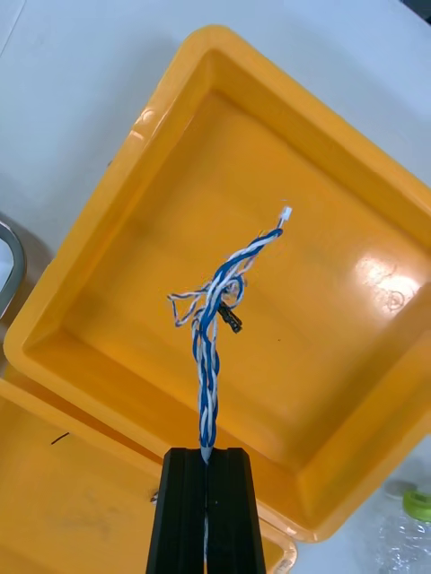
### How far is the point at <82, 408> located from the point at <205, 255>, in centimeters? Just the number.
17.4

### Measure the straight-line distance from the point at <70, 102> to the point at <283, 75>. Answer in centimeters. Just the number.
19.1

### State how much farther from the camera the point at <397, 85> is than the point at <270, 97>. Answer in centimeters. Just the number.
5.5

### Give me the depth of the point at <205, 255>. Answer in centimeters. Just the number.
33.7

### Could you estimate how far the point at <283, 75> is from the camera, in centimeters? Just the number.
24.0

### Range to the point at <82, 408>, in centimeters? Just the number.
30.1

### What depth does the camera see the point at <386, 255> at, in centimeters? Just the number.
33.4

